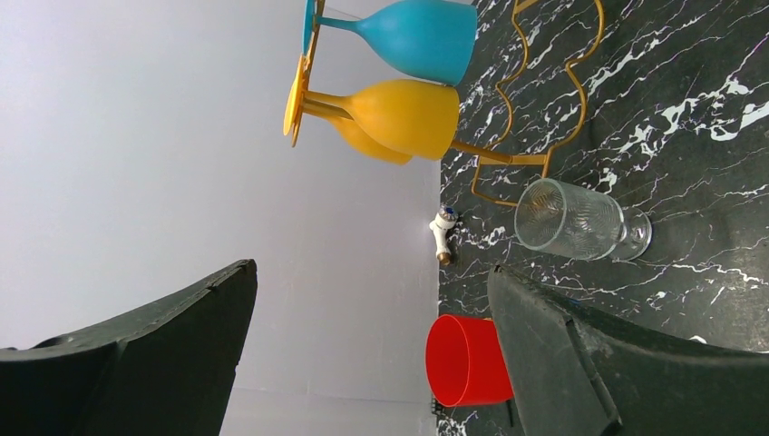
the red cup at pixel 455,351 L/R of the fingertips: right
fingers to the red cup at pixel 455,351 forward along the approach axis (meters): 0.075
